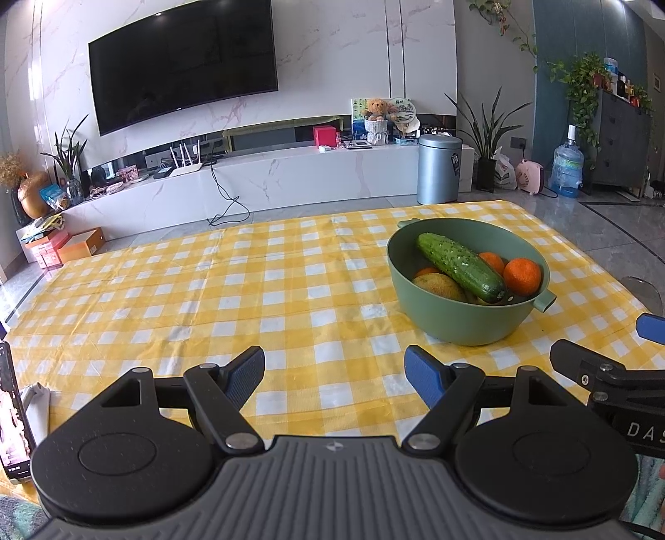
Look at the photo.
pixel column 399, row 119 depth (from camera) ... 1.74 m
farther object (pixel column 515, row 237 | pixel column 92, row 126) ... pixel column 92, row 126
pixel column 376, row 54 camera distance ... 1.54 m
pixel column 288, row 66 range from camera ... 1.52 m
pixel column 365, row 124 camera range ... 1.72 m
